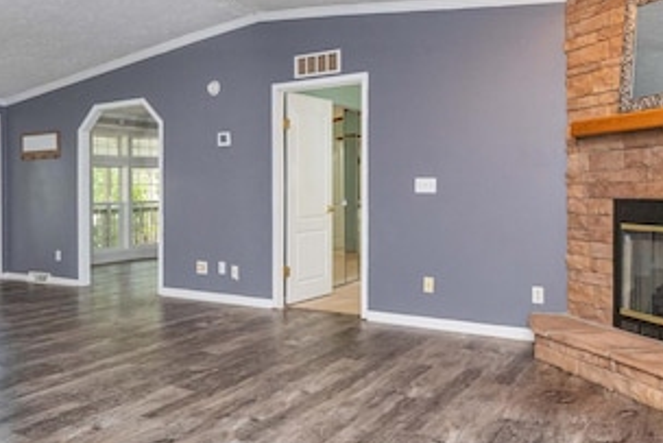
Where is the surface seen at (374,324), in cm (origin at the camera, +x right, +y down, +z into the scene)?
(32, 85, 570)

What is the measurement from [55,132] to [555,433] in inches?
249

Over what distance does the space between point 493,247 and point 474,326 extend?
632 millimetres

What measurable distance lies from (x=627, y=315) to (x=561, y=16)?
214 cm

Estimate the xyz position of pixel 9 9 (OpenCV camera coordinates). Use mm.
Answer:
(-2629, -1736, 5086)

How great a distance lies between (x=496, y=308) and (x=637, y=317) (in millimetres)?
1029

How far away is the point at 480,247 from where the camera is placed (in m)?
5.44

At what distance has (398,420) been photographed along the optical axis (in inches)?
136

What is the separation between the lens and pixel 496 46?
5.31 meters

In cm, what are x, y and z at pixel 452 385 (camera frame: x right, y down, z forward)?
(67, 95, 409)

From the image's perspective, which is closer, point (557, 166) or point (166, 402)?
point (166, 402)

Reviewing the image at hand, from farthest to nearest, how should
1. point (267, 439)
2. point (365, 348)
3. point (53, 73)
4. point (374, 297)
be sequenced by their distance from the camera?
1. point (53, 73)
2. point (374, 297)
3. point (365, 348)
4. point (267, 439)

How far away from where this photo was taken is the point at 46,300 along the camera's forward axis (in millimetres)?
6513

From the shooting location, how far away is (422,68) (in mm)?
5541

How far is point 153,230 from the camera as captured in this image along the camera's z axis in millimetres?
10833

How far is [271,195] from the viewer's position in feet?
20.4

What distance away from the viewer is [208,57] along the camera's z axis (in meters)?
6.50

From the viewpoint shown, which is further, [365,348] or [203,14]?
[203,14]

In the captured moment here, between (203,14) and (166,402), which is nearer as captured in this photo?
(166,402)

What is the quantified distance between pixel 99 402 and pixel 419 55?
12.0 ft

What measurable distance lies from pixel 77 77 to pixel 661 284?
6.03 meters

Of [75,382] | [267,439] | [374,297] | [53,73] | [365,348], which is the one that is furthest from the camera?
[53,73]

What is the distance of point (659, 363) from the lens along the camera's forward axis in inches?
156
